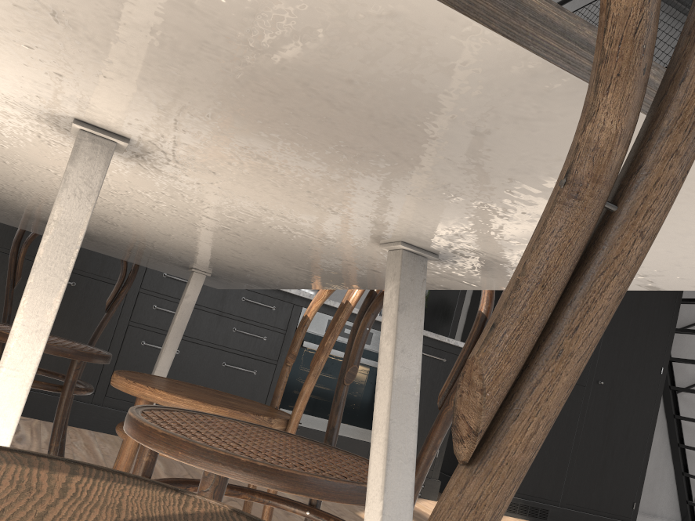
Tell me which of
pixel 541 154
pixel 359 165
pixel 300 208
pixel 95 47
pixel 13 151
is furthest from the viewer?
pixel 13 151

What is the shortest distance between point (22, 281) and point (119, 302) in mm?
1195

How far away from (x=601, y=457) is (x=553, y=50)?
4801 mm

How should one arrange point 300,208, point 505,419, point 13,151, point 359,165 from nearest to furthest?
point 505,419 → point 359,165 → point 300,208 → point 13,151

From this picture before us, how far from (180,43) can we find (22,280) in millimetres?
3167

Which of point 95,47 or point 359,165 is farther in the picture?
point 359,165

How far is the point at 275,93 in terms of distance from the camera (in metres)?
0.47

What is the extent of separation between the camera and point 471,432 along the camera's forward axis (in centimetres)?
26

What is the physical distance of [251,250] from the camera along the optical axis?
1.25m

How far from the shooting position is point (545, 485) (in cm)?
443

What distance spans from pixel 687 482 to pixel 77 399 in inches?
192

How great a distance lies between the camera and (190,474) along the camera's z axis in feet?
9.67

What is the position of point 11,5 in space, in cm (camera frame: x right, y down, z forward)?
(-21, -16, 45)

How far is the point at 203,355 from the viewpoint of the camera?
11.7 ft

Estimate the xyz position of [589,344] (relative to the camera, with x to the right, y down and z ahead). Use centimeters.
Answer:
(9, 3, 27)

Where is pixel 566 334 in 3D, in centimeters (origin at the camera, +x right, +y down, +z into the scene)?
(8, 3, 27)

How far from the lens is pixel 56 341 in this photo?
2.14 meters

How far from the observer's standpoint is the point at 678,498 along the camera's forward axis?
5731 mm

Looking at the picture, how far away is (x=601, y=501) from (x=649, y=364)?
1007 millimetres

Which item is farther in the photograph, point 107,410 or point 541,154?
point 107,410

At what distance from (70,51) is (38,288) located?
0.31 meters

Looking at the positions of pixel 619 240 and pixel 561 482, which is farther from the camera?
pixel 561 482

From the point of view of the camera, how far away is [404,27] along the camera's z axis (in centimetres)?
34
